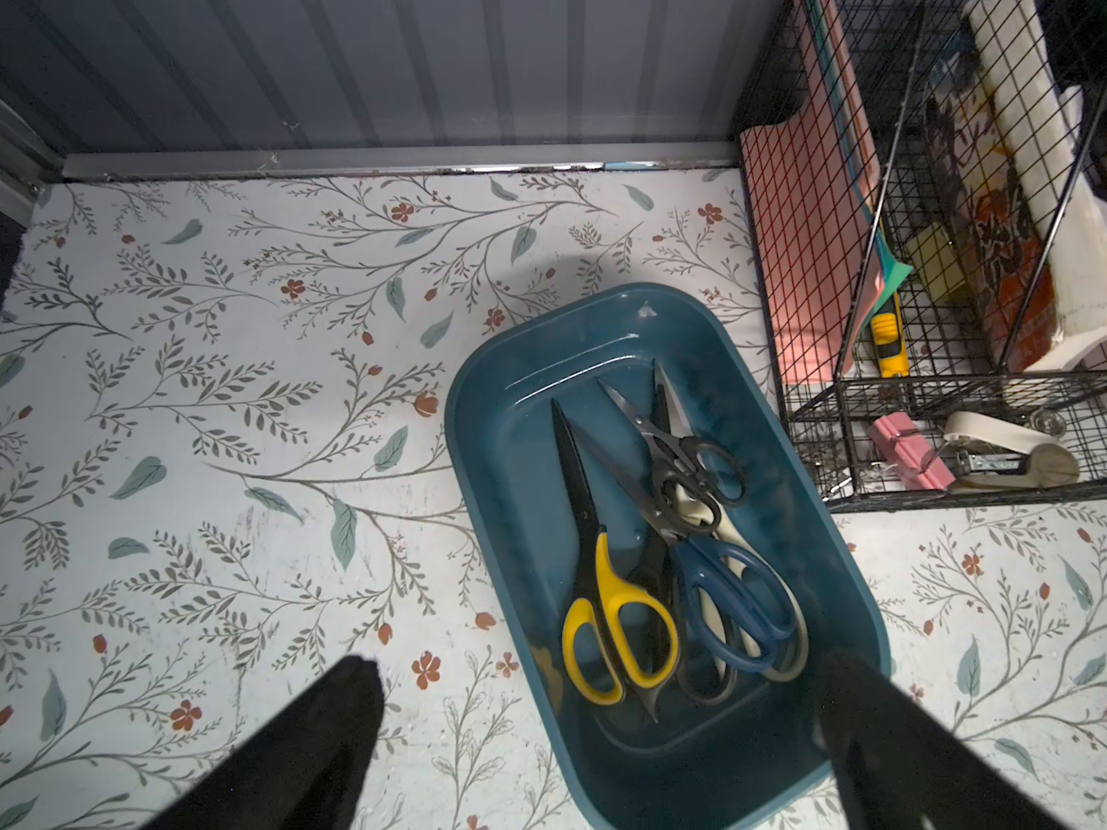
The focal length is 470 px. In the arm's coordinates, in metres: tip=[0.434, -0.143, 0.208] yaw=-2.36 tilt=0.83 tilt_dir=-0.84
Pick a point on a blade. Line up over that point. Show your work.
Blade: pixel (569, 456)
Going straight down, the gripper lands at: (576, 626)
Error right in the picture ≈ -0.006 m
Error up in the picture ≈ 0.095 m
Picture right, in the arm's axes = (cos(yaw), sin(yaw)) = (cos(-2.36), sin(-2.36)) = (-0.710, -0.704)
Picture up, in the arm's axes = (-sin(yaw), cos(yaw)) = (0.704, -0.710)
Move = error right × picture right + error up × picture up = -0.006 × (-0.710, -0.704) + 0.095 × (0.704, -0.710) = (0.071, -0.063) m
New position = tip + move = (0.434, -0.143) + (0.071, -0.063) = (0.505, -0.206) m
Distance to move = √(0.071² + (-0.063)²) = 0.095 m
Lined up to begin with (within 0.02 m)? 0.095 ≥ 0.02, so no
